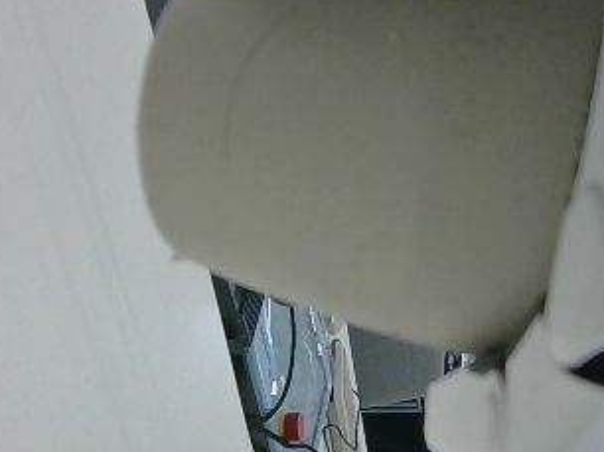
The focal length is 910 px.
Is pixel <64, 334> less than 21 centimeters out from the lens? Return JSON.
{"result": false}
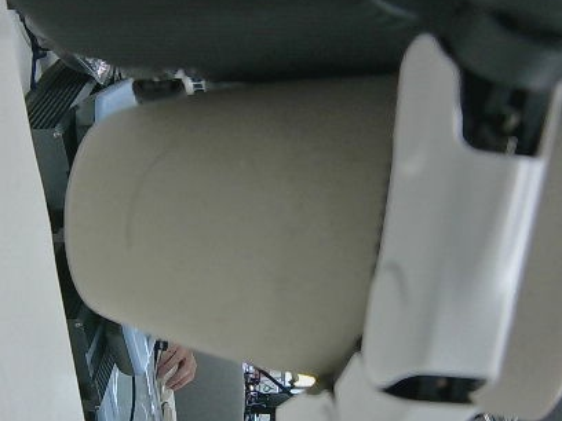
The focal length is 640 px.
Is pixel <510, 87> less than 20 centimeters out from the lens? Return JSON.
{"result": true}
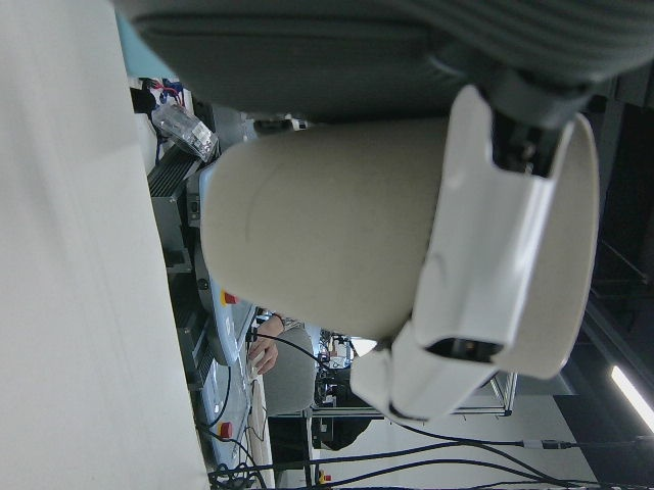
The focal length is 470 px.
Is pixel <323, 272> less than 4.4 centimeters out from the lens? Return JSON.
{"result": false}
